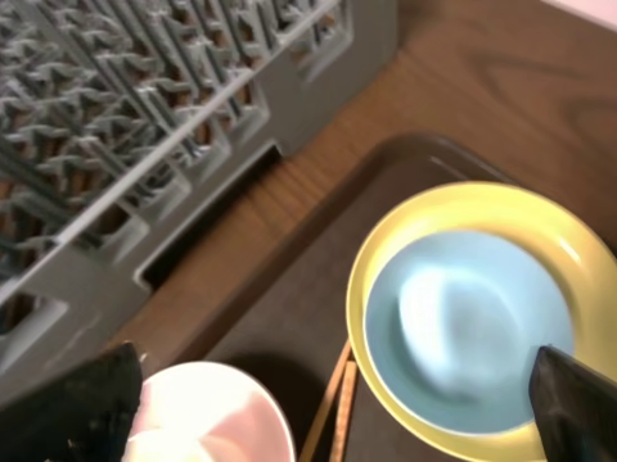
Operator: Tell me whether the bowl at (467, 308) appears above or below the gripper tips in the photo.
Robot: above
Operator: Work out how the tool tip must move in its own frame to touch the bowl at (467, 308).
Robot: right: 9.3 cm, down: 9.7 cm, forward: 16.7 cm
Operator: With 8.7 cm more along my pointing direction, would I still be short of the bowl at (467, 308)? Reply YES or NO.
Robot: YES
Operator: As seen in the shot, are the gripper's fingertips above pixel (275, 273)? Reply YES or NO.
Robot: NO
